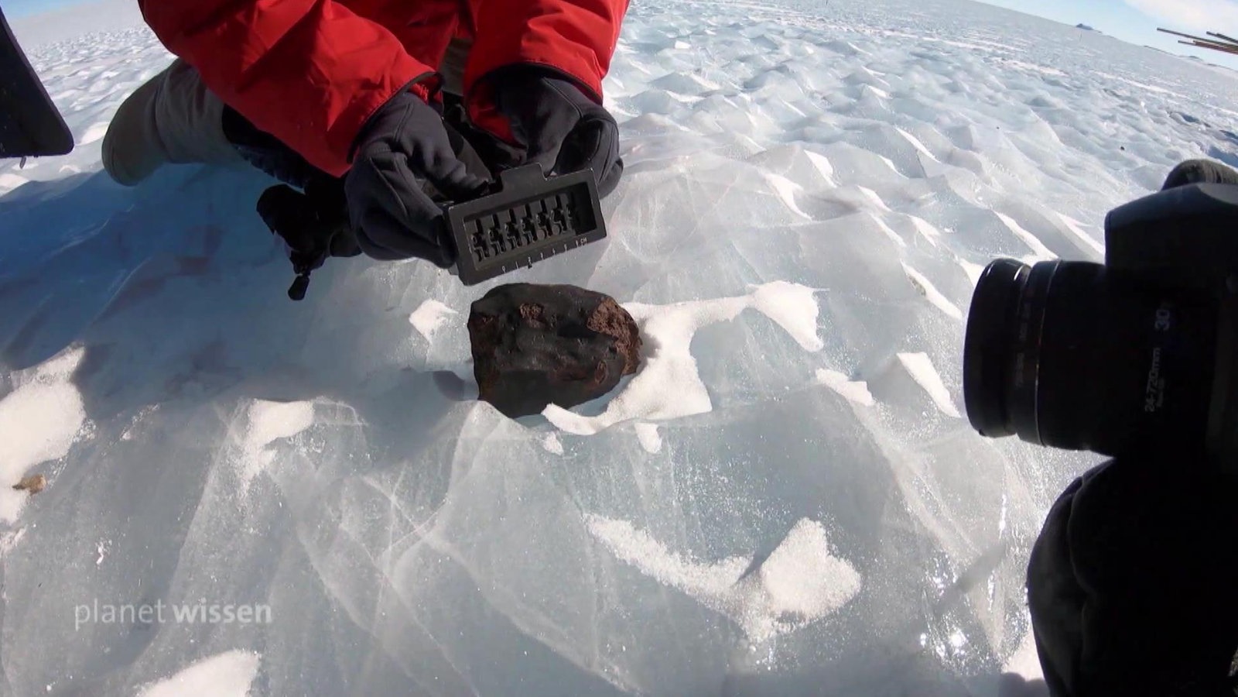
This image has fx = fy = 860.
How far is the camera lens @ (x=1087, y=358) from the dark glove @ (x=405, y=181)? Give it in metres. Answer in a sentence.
The estimated distance from the dark glove @ (x=405, y=181) to the camera lens @ (x=1087, y=358) is 0.412 metres.
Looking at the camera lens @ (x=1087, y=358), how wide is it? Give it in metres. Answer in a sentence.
From the image, the width of the camera lens @ (x=1087, y=358) is estimated at 0.087 metres.
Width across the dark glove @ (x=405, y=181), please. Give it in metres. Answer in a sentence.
The estimated width of the dark glove @ (x=405, y=181) is 0.112 metres.
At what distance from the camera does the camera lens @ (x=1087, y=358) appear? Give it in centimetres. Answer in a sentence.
From the lens, the camera lens @ (x=1087, y=358) is about 39.7 centimetres away.
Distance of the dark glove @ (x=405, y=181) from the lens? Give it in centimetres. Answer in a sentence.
The camera is separated from the dark glove @ (x=405, y=181) by 56.5 centimetres.
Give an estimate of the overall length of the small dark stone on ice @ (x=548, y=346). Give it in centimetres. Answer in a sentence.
Based on the photo, the length of the small dark stone on ice @ (x=548, y=346) is estimated at 11.8 centimetres.
